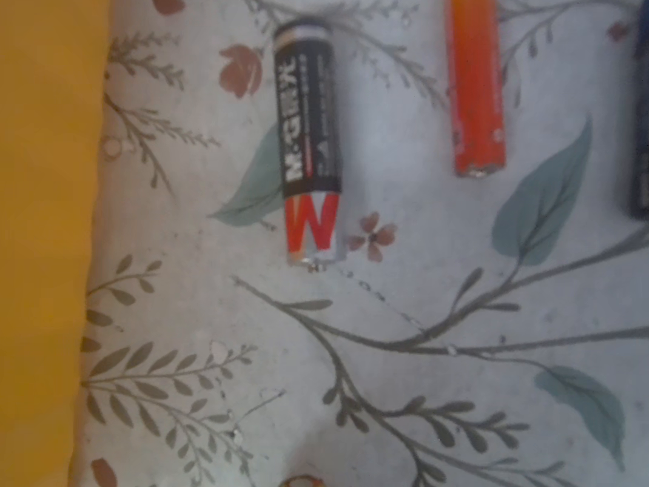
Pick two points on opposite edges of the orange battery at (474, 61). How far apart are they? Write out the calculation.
Real size ≈ 1.0 cm
Edges: (449, 63), (500, 60)
Size in the image = √((500 - 449)² + (63 - 60)²) = 51 px
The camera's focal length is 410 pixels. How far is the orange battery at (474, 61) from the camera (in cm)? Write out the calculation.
Distance from the camera = focal length · real size / size in the image = 410 · 1.0 / 51 = 8.0 cm
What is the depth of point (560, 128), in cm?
9.2
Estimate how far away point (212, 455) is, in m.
0.11
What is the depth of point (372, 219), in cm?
9.8
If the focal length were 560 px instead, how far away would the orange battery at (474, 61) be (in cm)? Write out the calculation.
Distance from the camera = focal length · real size / size in the image = 560 · 1.0 / 51 = 11.0 cm
